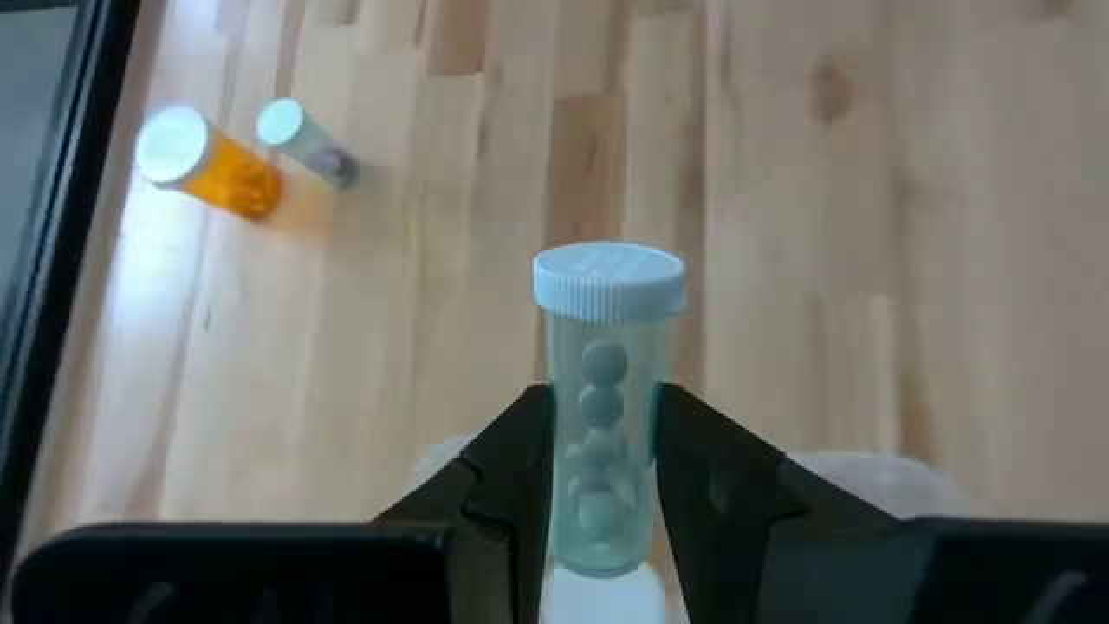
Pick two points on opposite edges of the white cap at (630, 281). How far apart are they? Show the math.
Actual span ≈ 2.6 cm
Edge pixels: (534, 281), (683, 281)
Span in pixels = 683 − 534 = 149 px
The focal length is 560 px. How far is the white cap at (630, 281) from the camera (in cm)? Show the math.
Distance from the camera = focal length × actual span ÷ span in pixels = 560 × 2.6 ÷ 149 = 9.8 cm
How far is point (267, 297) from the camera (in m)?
0.35
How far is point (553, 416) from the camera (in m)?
0.10
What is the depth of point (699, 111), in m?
0.32
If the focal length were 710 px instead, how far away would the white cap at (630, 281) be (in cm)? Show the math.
Distance from the camera = focal length × actual span ÷ span in pixels = 710 × 2.6 ÷ 149 = 12.4 cm
